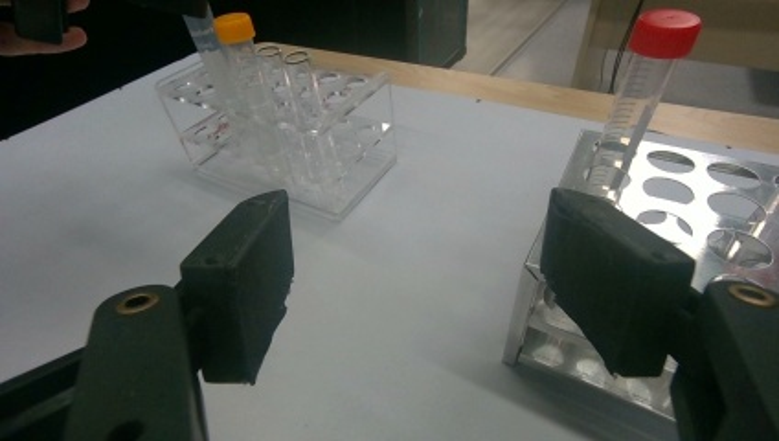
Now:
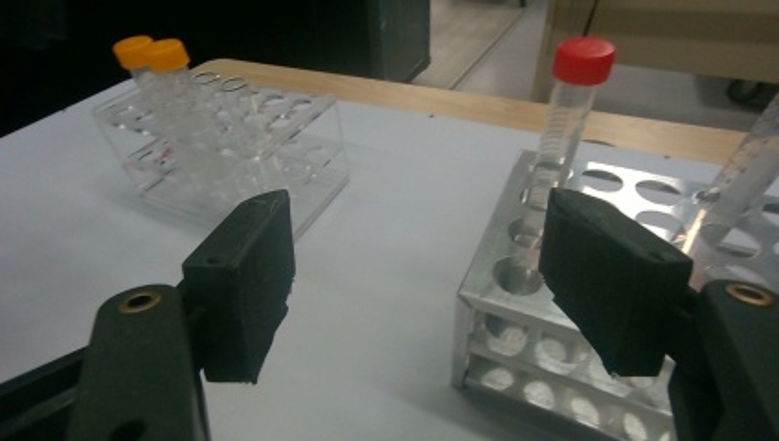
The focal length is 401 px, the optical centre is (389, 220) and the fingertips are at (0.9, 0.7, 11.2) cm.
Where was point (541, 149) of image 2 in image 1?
[607, 129]
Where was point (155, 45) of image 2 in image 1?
[222, 17]
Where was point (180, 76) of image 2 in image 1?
[244, 50]
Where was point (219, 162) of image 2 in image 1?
[273, 137]
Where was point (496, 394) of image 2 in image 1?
[550, 371]
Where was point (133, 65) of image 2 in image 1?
[200, 37]
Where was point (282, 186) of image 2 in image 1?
[333, 163]
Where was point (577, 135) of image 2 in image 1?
[648, 113]
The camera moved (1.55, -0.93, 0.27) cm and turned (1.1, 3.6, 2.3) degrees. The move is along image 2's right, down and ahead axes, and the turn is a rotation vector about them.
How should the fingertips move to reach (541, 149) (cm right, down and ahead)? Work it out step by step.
Match in image 1: (607, 129)
Lens distortion: small
Corrected for the turn = (607, 129) rotated by (-1.1, -3.6, -2.3) degrees = (571, 132)
Disparity in x = 571 - 541 = 30 px
Pixels from centre = 571 - 389 = 182 px
Depth = (focal length × move right - pixels from centre × move ahead) / disparity = (401 × 1.55 - 182 × 0.27) / 30 = (621.55 - 49.14) / 30 = 572.41 / 30 = 19.1 cm
Right of the camera = (x - centre x) × depth / focal length = (541 - 389) × 19.1 / 401 = 7.2 cm
Down from the camera = (y - centre y) × depth / focal length = (149 - 220) × 19.1 / 401 = -3.4 cm
Offset = (right, down, depth) - fingertips = (7.2, -3.4, 19.1) - (0.9, 0.7, 11.2) = (6.3, -4.1, 7.9) cm
Is that point where the fingertips would close? no
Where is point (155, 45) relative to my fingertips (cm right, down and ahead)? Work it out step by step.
Match in image 1: (222, 17)
Lens distortion: small
Corrected for the turn = (222, 17) rotated by (-1.1, -3.6, -2.3) degrees = (185, 28)
Disparity in x = 185 - 155 = 30 px
Pixels from centre = 185 - 389 = -204 px
Depth = (focal length × move right - pixels from centre × move ahead) / disparity = (401 × 1.55 - (-204) × 0.27) / 30 = (621.55 - (-55.08)) / 30 = 676.63 / 30 = 22.6 cm
Right of the camera ≈ -13.3 cm
Down from the camera ≈ -10.0 cm
Offset = (right, down, depth) - fingertips = (-13.3, -10.0, 22.6) - (0.9, 0.7, 11.2) = (-14.2, -10.7, 11.4) cm
Is that point where the fingertips would close? no
